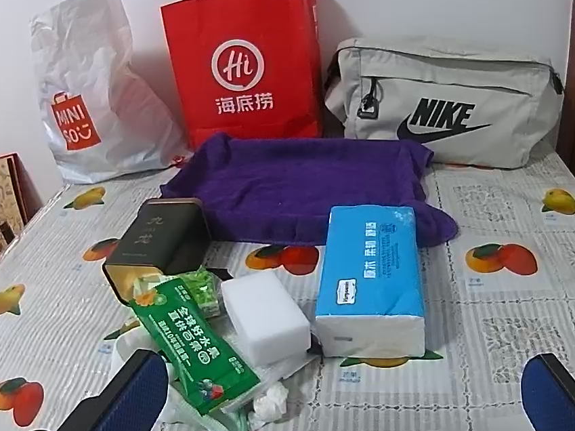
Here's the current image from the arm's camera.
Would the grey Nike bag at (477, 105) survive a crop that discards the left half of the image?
yes

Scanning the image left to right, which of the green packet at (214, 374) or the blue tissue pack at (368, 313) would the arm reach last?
the blue tissue pack

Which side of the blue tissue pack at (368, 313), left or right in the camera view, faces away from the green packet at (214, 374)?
right

